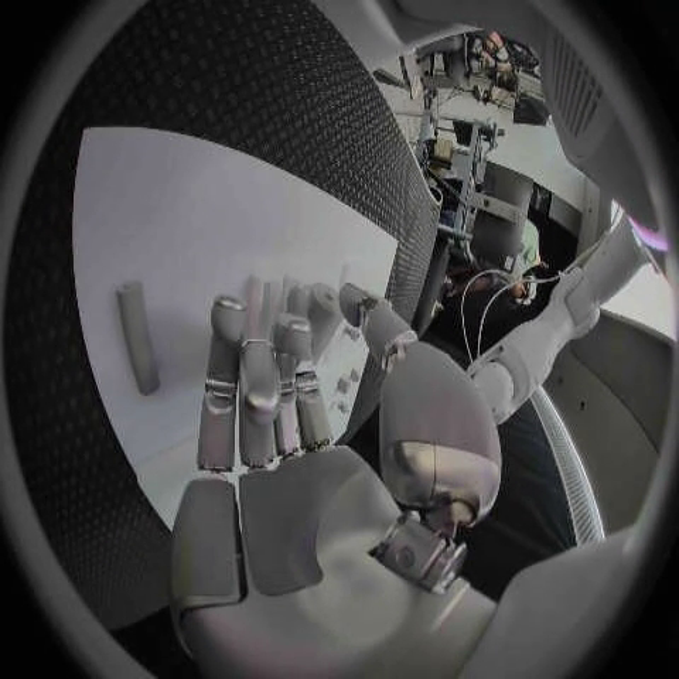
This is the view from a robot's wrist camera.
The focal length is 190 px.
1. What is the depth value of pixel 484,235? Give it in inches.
33.7 inches
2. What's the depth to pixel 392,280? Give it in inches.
14.3 inches
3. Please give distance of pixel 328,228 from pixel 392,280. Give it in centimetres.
22.9 centimetres
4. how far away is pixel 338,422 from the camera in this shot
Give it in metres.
0.394 metres
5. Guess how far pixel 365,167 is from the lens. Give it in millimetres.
183 millimetres
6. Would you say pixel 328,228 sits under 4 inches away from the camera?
no
